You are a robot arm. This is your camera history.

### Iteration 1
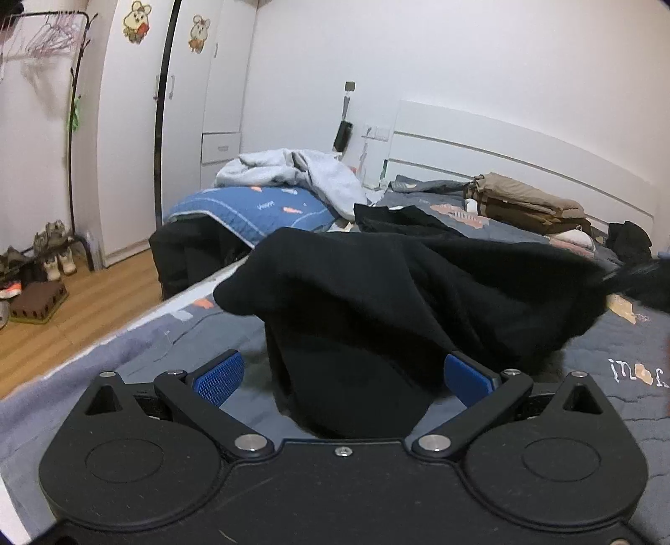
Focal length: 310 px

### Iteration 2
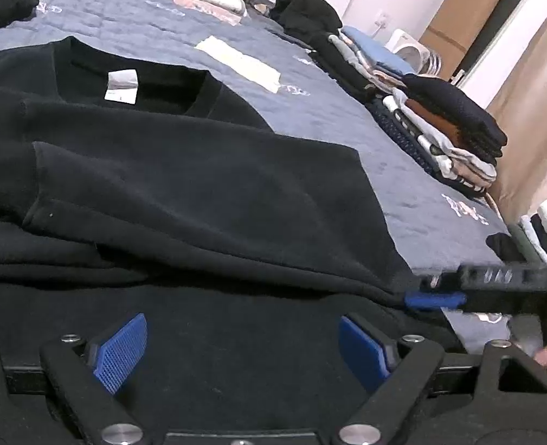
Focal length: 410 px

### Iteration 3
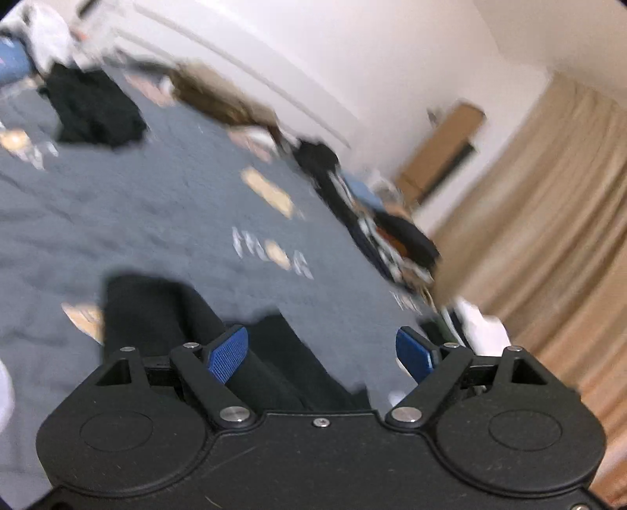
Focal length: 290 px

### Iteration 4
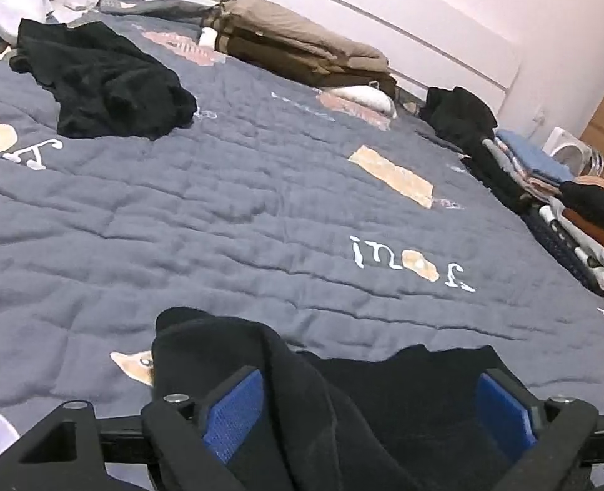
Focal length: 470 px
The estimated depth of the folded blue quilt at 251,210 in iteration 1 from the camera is 2.4 feet.
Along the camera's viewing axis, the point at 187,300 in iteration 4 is 1.2 feet out.
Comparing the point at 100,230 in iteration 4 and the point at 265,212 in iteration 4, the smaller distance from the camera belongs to the point at 100,230 in iteration 4.
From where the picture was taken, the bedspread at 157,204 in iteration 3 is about 1.3 feet away.
